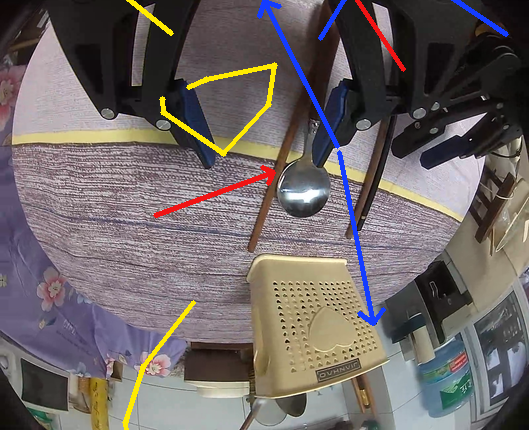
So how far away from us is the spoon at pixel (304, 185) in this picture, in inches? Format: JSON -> {"answer_in": 6.1}
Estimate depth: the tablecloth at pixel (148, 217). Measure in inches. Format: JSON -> {"answer_in": 6.8}
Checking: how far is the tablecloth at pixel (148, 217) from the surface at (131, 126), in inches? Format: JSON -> {"answer_in": 3.6}
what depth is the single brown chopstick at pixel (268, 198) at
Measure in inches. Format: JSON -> {"answer_in": 6.9}
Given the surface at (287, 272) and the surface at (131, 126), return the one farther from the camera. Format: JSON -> {"answer": "surface at (287, 272)"}
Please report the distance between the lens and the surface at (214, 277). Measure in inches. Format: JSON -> {"answer_in": 10.0}
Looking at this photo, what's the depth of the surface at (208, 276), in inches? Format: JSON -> {"answer_in": 9.7}
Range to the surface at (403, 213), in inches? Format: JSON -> {"answer_in": 8.7}
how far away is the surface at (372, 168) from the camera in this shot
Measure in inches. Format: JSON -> {"answer_in": 6.5}
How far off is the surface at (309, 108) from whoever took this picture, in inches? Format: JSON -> {"answer_in": 4.9}
